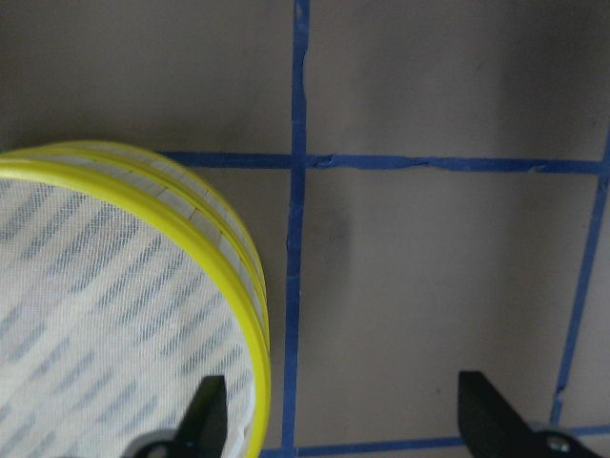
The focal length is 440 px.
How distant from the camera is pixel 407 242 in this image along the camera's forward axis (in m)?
0.33

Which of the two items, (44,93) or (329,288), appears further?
(329,288)

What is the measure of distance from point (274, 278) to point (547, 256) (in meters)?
0.21

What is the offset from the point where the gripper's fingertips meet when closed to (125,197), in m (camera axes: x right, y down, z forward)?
(-0.084, -0.070, 0.017)

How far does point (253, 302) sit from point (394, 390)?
0.21m

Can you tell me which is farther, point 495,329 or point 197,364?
point 495,329

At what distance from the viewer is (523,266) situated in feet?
1.14

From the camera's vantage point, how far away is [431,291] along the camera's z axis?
0.34 m

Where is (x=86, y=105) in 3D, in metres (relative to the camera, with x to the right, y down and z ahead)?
(-0.138, -0.077, 0.277)

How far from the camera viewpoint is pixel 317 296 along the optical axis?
330 millimetres

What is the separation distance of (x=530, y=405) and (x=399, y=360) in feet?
0.43

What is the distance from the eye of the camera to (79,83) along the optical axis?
0.896 ft

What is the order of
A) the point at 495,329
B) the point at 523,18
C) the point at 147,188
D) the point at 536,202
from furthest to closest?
the point at 495,329, the point at 536,202, the point at 523,18, the point at 147,188

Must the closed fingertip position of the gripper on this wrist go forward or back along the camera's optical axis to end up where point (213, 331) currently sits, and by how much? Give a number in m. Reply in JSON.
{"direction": "forward", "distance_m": 0.069}

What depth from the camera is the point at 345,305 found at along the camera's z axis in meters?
0.33

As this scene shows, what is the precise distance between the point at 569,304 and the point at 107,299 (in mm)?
345

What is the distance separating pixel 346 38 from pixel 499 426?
0.807 ft

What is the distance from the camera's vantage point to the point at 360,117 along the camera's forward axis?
0.988 feet

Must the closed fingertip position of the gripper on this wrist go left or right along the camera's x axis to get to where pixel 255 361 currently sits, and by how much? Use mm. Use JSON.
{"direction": "left", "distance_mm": 35}

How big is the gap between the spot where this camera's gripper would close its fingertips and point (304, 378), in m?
0.20

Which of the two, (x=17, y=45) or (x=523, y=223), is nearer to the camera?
(x=17, y=45)

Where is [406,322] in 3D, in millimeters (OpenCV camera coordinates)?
(77, 73, 345)

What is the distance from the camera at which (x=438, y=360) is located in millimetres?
358

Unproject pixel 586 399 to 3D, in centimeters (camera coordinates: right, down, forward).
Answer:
(24.7, 15.0, 38.8)

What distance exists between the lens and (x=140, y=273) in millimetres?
218

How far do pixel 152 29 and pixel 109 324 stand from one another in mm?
177

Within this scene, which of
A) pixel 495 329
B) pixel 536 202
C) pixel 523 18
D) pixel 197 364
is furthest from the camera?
pixel 495 329
